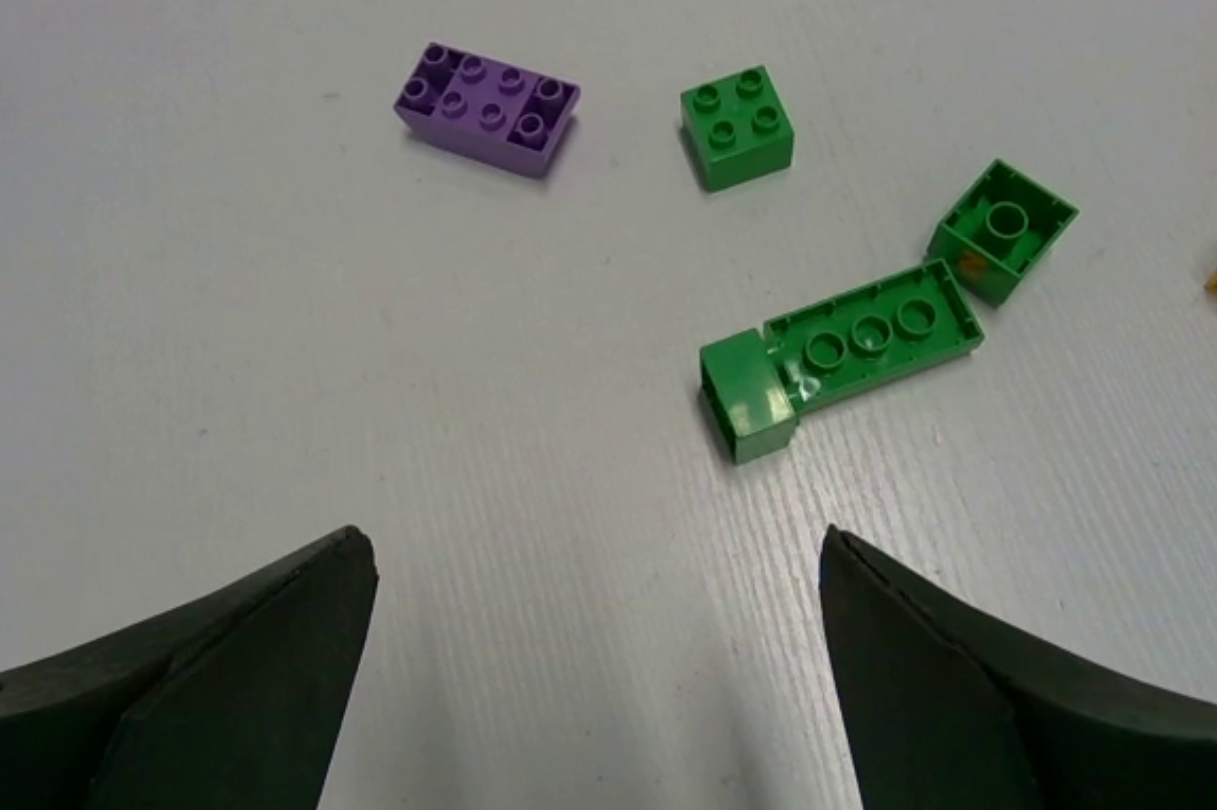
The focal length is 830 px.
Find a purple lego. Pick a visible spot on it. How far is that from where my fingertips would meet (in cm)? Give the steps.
Where the fingertips would meet: at (595, 550), depth ≈ 14.9 cm
Purple lego: at (490, 111), depth ≈ 30.2 cm
Forward = object depth - fingertip depth = 30.2 - 14.9 = 15.3 cm
Right of the fingertips ≈ -4.5 cm
Down from the fingertips ≈ -14.3 cm
Straight-line distance = sqrt(forward^2 + right^2 + down^2) = sqrt(15.3^2 + (-4.5)^2 + (-14.3)^2) = 21.4 cm
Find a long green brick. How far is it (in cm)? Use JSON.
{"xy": [821, 355], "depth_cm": 27.7}
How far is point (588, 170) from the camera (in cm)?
31.2
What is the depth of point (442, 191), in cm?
31.6
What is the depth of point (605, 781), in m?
0.254
